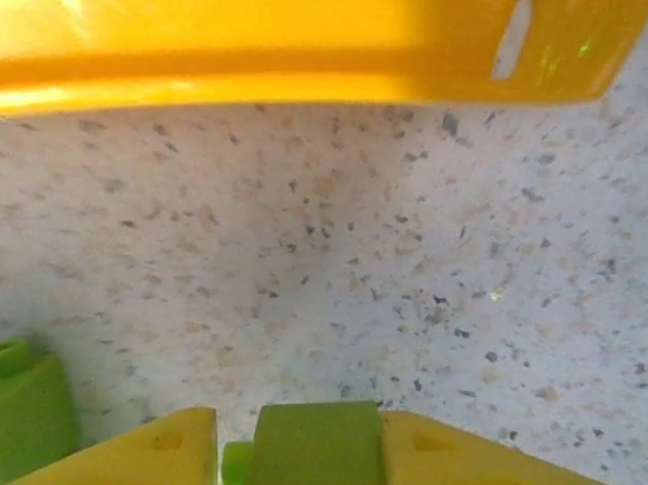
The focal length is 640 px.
What is the depth value of the spot at pixel (585, 451)? Use centimeters.

Approximately 13.5 centimetres

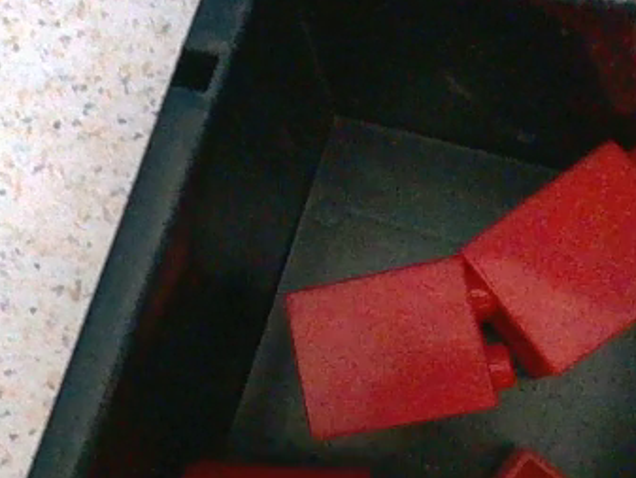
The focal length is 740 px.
What is the depth value of the spot at pixel (625, 407)? Use centimeters.

Approximately 17.3 centimetres

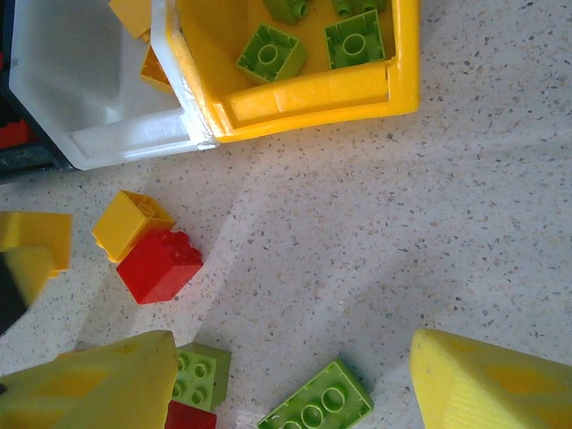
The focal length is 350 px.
What is the depth value of the spot at pixel (77, 333)? Use centimeters.

Approximately 27.9 centimetres

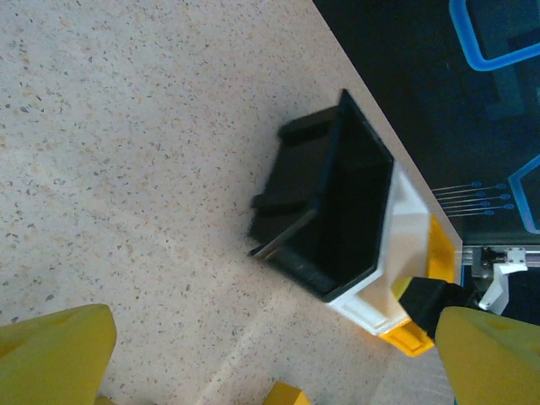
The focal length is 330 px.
What is the depth value of the spot at pixel (389, 77)? Use centimeters.

Approximately 50.8 centimetres

